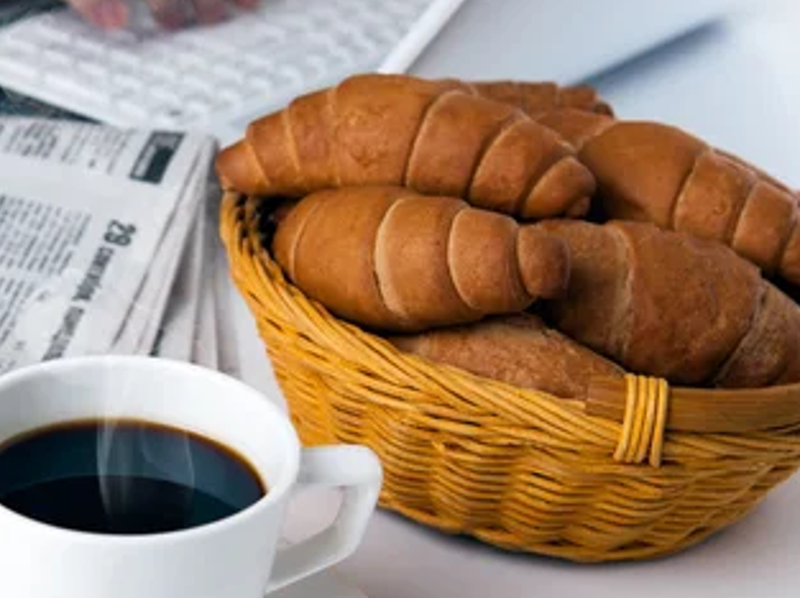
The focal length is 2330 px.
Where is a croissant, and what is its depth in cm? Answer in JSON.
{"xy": [410, 149], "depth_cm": 64.2}
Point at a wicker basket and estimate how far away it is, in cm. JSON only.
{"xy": [548, 440], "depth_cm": 58.5}
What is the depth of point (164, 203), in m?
0.81
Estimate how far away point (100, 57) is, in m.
0.94
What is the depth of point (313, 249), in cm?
63.1
